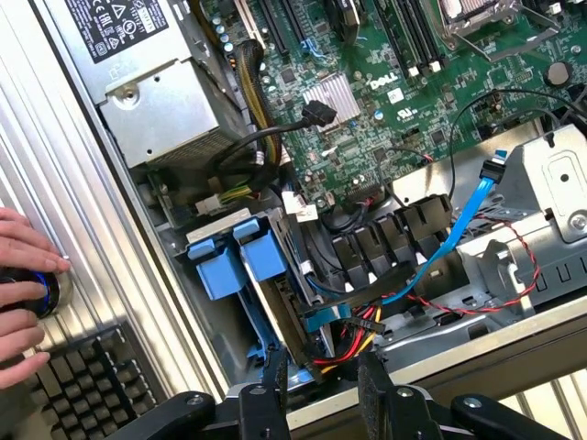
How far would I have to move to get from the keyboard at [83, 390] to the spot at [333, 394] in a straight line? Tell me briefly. ~30.7 centimeters
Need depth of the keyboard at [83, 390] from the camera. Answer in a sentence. It's 38.9 centimeters away.
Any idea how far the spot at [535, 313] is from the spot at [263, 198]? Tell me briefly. Looks like 22.8 centimeters.
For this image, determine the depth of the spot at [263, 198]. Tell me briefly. Estimated at 33.9 centimeters.
